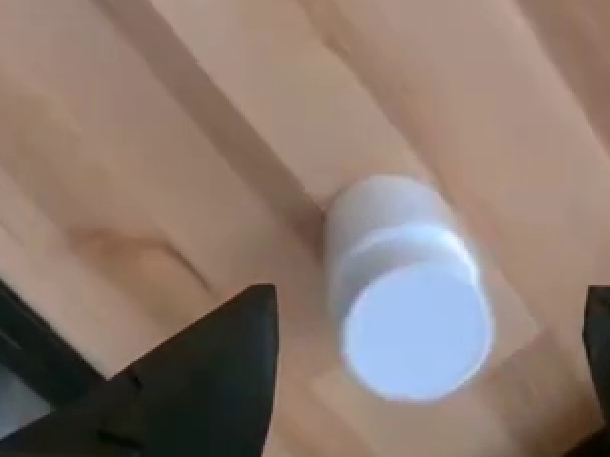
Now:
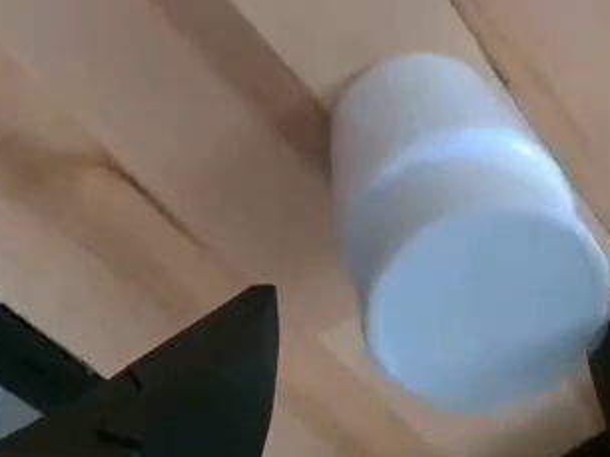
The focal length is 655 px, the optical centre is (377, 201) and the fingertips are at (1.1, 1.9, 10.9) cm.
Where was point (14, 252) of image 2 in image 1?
[88, 308]
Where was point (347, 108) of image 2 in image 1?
[337, 209]
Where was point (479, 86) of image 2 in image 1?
[427, 196]
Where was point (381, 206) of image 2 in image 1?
[356, 266]
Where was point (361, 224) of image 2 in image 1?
[343, 280]
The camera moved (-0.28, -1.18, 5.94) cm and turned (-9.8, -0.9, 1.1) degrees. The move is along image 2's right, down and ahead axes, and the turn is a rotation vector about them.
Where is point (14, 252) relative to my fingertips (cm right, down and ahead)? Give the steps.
In image 1: (88, 308)
Lens distortion: small
With the camera's turn undone = (88, 308) rotated by (9.8, 0.9, -1.1) degrees = (105, 200)
Parallax in x = 105 - 14 = 91 px
Pixels from centre = 105 - 377 = -272 px
Depth = (focal length * move right - pixels from centre * move ahead) / parallax = (655 * (-0.28) - (-272) * 5.94) / 91 = (-183.4 - (-1615.68)) / 91 = 1432.28 / 91 = 15.7 cm
Right of the camera = (x - centre x) * depth / focal length = (14 - 377) * 15.7 / 655 = -8.7 cm
Down from the camera = (y - centre y) * depth / focal length = (252 - 201) * 15.7 / 655 = 1.2 cm
Offset = (right, down, depth) - fingertips = (-8.7, 1.2, 15.7) - (1.1, 1.9, 10.9) = (-9.8, -0.7, 4.8) cm
Between the fingers? no
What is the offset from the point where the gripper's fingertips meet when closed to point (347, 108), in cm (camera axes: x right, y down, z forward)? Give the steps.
In image 1: (337, 209)
Lens distortion: small
With the camera's turn undone = (337, 209) rotated by (9.8, 0.9, -1.1) degrees = (346, 97)
Parallax in y = 97 - 108 = -11 px
Pixels from centre = 97 - 201 = -104 px
Depth = (focal length * move down - pixels from centre * move ahead) / parallax = (655 * (-1.18) - (-104) * 5.94) / (-11) = (-772.9 - (-617.76)) / (-11) = -155.14 / (-11) = 14.1 cm
Right of the camera = (x - centre x) * depth / focal length = (347 - 377) * 14.1 / 655 = -0.6 cm
Down from the camera = (y - centre y) * depth / focal length = (108 - 201) * 14.1 / 655 = -2.0 cm
Offset = (right, down, depth) - fingertips = (-0.6, -2.0, 14.1) - (1.1, 1.9, 10.9) = (-1.7, -3.9, 3.2) cm
Between the fingers? no
